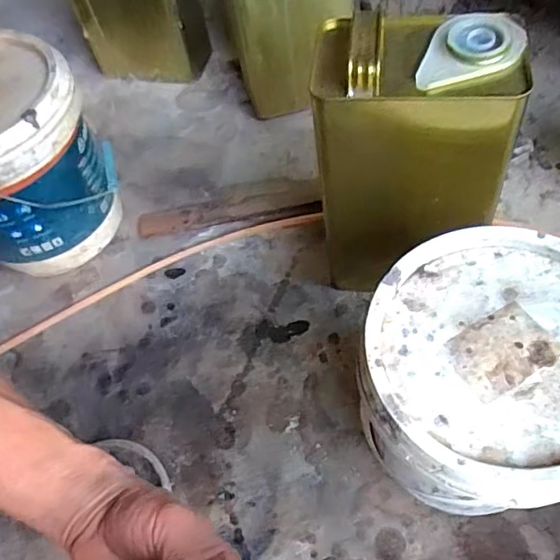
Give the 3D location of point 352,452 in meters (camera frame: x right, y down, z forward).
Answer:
(0.072, 0.171, 0.509)

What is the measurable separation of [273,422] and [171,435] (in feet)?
0.351

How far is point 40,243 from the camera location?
640mm

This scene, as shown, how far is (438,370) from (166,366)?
13.19 inches

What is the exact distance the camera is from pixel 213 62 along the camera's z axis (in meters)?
0.901

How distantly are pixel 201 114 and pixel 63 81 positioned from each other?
278 mm

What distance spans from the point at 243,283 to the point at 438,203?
25.7 centimetres

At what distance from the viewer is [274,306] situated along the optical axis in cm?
61.9

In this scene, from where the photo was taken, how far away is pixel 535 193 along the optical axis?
653 millimetres

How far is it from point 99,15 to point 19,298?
0.465 meters

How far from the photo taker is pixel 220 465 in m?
0.525

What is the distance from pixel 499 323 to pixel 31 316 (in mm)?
551

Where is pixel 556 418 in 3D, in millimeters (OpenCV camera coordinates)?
(184, 92, 333)

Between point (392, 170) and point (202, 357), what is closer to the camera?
point (392, 170)

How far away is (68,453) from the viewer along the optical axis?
0.349 meters

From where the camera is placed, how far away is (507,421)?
33.7cm

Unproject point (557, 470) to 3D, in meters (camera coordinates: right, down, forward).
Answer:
(0.170, 0.117, 0.304)

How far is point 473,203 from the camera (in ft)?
1.568

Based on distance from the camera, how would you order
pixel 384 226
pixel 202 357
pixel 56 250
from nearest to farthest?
pixel 384 226 < pixel 202 357 < pixel 56 250

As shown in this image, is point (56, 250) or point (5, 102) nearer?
point (5, 102)

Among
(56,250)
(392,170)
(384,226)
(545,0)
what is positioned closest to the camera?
(392,170)

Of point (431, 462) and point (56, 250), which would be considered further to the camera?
point (56, 250)

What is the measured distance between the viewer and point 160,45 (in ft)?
2.993
